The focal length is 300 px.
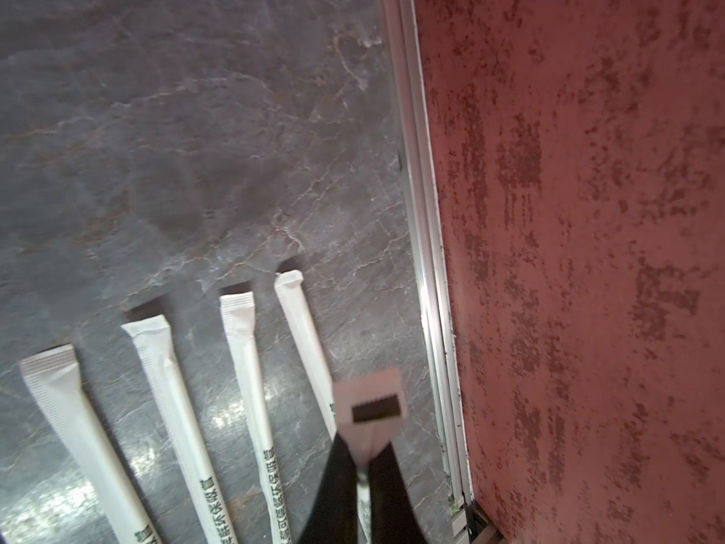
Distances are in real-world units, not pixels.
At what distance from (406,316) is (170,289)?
0.453 ft

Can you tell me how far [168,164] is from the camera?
4.97 inches

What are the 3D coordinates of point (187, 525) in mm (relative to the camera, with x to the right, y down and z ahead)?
(-88, 119, 156)

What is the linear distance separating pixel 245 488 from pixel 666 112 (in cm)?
26.8

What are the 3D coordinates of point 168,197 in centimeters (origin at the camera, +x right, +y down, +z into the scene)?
(-8.1, -2.9, 12.8)

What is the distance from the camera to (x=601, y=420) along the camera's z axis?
206 mm

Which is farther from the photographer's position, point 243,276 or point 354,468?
point 243,276

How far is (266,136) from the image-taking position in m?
0.144

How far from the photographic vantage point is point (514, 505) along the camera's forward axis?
1.050 ft

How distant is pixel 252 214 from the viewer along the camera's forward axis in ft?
0.481

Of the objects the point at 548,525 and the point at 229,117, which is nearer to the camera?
the point at 229,117

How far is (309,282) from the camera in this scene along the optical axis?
0.168 metres

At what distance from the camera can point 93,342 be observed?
12.4 cm

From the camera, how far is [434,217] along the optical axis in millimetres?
270

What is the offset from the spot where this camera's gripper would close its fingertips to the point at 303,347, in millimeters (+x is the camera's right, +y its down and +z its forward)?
(-34, -10, 75)

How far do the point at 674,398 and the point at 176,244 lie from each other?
0.263 meters

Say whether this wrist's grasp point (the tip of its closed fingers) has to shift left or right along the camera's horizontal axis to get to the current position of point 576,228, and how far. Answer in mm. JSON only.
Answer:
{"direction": "right", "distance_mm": 127}

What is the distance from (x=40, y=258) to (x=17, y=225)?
12 millimetres

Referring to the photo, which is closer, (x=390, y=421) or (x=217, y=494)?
(x=390, y=421)

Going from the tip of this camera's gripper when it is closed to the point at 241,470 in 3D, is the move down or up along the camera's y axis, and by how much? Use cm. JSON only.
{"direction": "down", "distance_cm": 5.0}

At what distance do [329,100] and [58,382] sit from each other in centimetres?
16.2

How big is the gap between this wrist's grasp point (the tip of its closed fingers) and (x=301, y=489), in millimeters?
125

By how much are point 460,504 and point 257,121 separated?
36.7 cm

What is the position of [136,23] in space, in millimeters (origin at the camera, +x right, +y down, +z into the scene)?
(-85, -87, 114)

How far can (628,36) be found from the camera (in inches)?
5.33

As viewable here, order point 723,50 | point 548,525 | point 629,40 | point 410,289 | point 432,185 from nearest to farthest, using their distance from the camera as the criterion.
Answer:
1. point 723,50
2. point 629,40
3. point 410,289
4. point 432,185
5. point 548,525

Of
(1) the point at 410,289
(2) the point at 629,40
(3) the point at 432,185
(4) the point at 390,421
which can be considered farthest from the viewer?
(3) the point at 432,185
